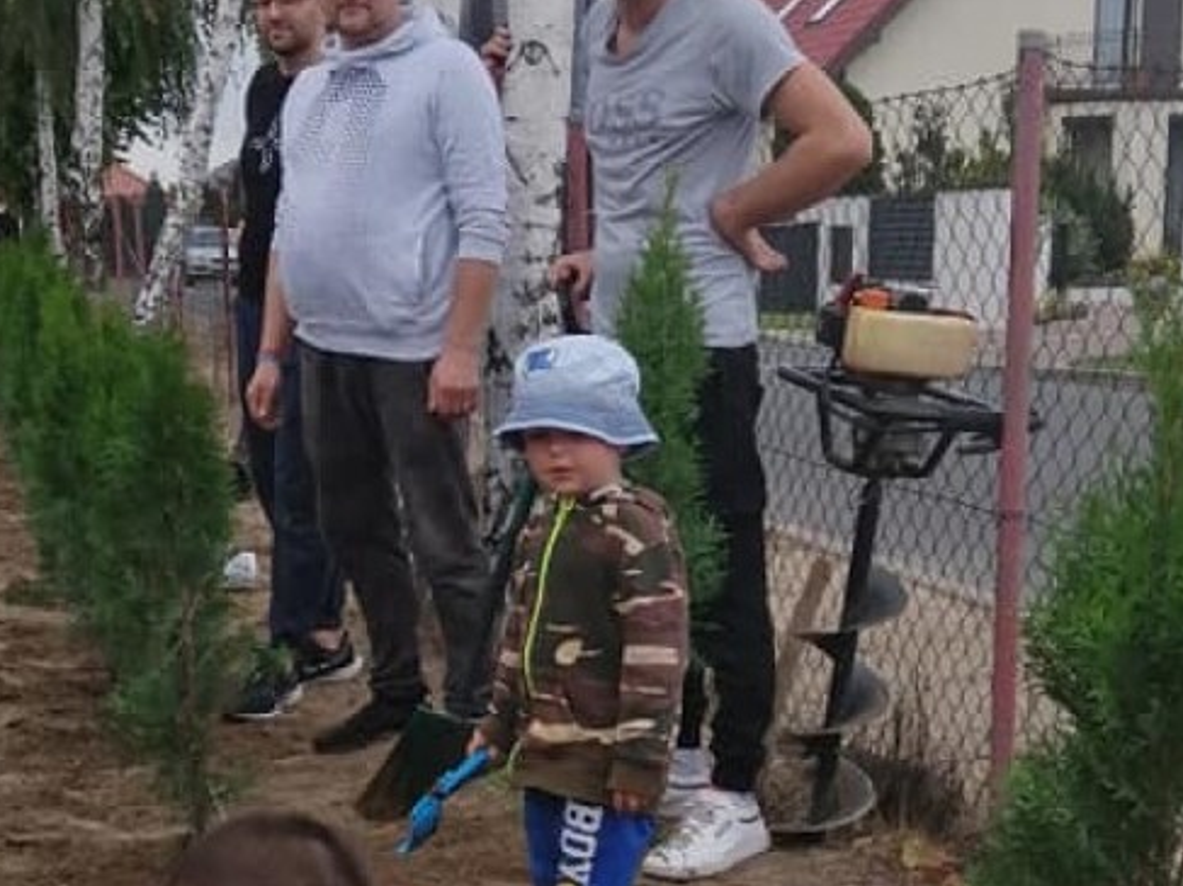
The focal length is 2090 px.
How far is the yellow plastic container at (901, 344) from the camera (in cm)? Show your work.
Edge pixels: (843, 339), (977, 351)
Physical size ≈ 31.0 cm
Size in the image = √((977 - 843)² + (351 - 339)²) = 135 px
Depth = focal length × physical size / size in the image = 2090 × 31.0 / 135 = 479.9 cm
